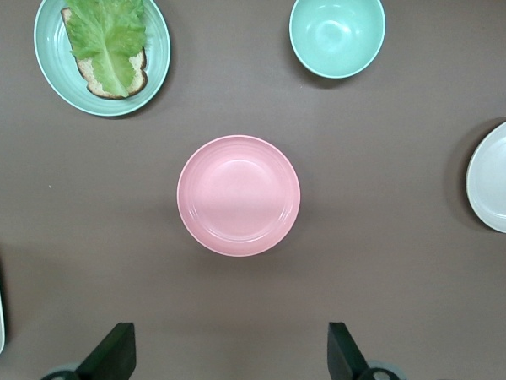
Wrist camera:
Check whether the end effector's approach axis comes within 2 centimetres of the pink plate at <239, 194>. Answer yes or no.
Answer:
No
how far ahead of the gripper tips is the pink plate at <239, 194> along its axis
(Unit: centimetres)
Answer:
38.7 centimetres
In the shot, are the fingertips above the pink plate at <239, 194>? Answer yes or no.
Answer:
No
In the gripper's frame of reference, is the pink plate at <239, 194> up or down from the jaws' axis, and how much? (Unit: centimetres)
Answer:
4.8 centimetres up
